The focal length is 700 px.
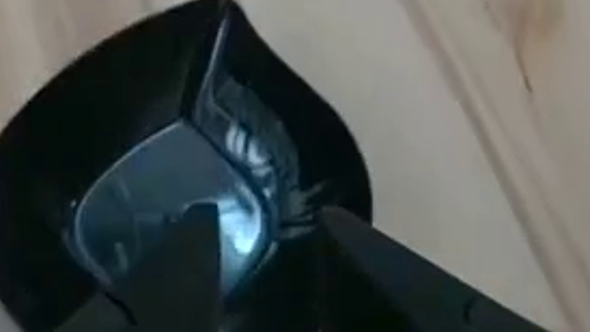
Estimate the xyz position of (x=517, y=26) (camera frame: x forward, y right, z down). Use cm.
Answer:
(23.2, 7.0, -4.5)

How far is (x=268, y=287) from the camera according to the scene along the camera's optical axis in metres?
0.15

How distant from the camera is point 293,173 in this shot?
0.16 m

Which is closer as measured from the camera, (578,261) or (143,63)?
(143,63)

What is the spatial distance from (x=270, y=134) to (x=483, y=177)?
3.03 inches

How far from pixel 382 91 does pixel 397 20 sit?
0.03 m

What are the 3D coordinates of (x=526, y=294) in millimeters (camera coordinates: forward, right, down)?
(200, 61, 34)

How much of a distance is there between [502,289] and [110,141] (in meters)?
0.11

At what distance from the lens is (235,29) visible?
16.7 centimetres

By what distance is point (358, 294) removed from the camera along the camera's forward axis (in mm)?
86

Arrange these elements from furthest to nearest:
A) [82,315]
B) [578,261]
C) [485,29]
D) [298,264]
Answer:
[485,29]
[578,261]
[298,264]
[82,315]

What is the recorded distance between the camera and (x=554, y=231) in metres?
0.21

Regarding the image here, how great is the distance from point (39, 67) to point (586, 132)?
163 mm

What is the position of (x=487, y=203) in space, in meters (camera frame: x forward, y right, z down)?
(0.207, 0.053, 0.010)

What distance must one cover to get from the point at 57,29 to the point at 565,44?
15.9cm

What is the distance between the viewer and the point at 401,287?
0.08 meters

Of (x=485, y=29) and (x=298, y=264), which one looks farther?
(x=485, y=29)

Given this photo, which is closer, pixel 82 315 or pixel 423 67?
pixel 82 315

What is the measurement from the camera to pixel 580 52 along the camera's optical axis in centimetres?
23.4

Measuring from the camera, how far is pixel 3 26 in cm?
19.3

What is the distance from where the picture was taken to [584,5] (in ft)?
0.79

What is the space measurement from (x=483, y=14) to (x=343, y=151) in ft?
0.30

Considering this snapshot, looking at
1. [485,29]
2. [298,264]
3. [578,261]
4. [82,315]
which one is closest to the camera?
[82,315]
